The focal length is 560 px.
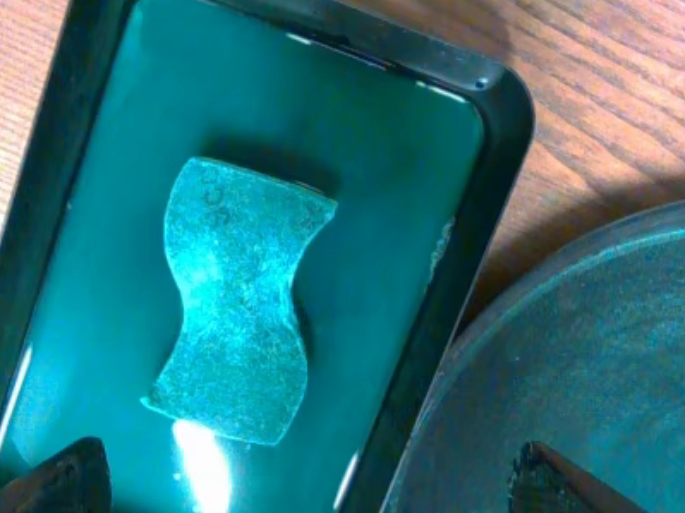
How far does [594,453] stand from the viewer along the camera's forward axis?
28.2 cm

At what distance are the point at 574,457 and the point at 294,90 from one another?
0.225m

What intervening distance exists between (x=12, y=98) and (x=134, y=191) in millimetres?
70

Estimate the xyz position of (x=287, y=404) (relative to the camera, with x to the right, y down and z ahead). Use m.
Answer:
(-0.025, 0.065, 0.243)

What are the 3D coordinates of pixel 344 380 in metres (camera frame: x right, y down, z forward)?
(0.000, 0.060, 0.270)

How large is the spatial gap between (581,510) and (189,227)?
18.7cm

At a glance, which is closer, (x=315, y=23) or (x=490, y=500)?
(x=315, y=23)

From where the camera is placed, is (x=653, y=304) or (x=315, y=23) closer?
(x=315, y=23)

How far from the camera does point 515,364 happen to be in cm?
27.4

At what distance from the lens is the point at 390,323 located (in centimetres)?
26.9

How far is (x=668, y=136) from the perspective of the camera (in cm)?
27.5

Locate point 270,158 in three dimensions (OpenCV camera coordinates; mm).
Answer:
(-34, -45, 259)

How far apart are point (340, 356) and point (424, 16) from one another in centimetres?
16.3

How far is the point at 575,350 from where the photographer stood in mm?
276

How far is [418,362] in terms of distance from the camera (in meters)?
0.253

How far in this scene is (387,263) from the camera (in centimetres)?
26.7

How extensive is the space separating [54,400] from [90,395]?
1.8cm

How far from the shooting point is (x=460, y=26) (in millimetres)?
262

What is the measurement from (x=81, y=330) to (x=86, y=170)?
75 mm

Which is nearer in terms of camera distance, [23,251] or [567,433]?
[23,251]

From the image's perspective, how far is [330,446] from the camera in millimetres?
272
